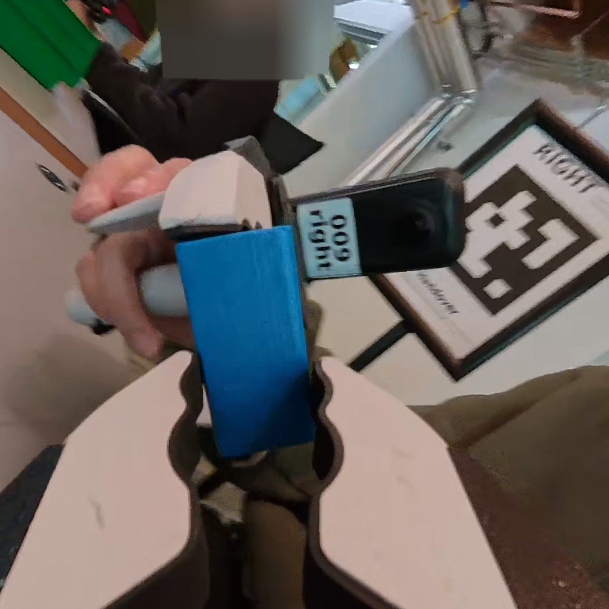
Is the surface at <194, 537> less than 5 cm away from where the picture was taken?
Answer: No.
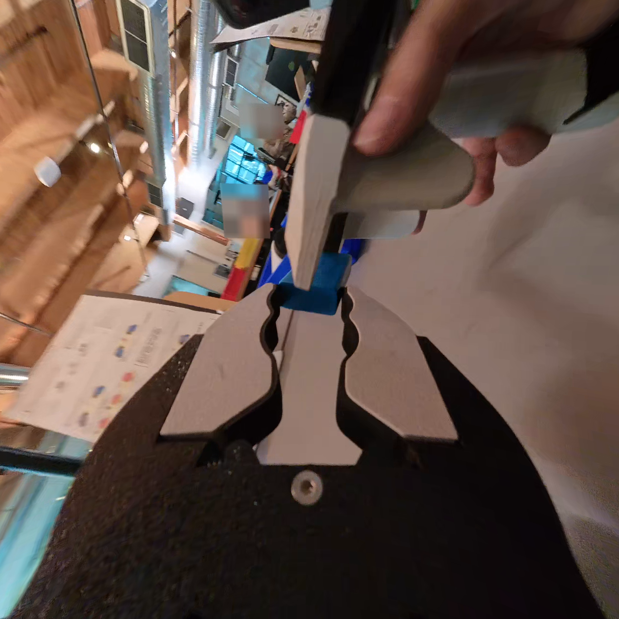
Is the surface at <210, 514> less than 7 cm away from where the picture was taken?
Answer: Yes.
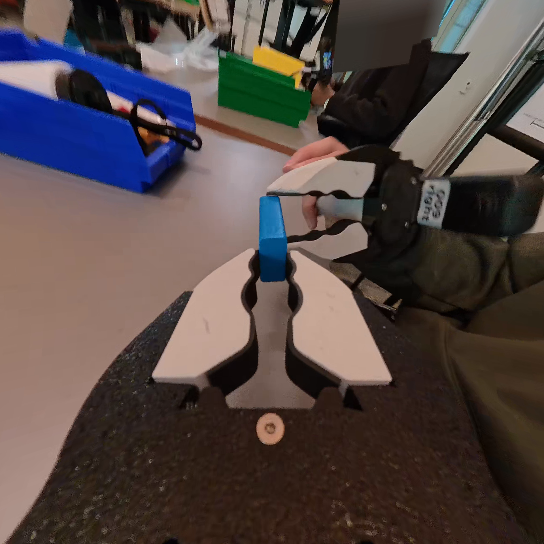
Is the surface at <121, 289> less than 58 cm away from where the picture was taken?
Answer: Yes.
